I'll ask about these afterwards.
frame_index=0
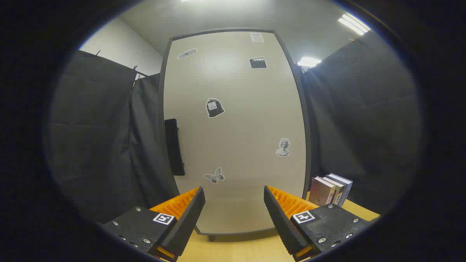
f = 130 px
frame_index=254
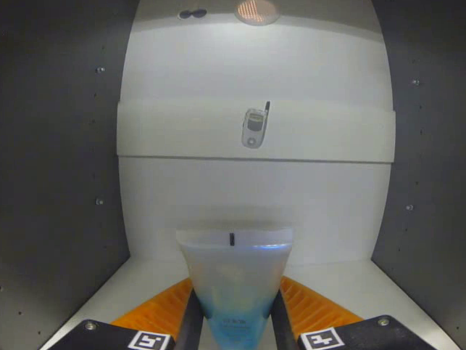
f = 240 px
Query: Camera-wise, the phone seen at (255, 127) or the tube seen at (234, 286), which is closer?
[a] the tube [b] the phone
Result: a
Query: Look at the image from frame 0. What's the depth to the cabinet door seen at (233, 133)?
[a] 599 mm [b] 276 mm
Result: b
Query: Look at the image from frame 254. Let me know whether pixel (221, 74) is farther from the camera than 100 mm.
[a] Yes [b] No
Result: a
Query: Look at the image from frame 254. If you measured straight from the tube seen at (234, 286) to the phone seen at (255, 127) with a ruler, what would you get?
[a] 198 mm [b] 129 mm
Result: a
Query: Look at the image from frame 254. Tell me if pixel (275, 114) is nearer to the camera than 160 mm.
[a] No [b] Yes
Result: a
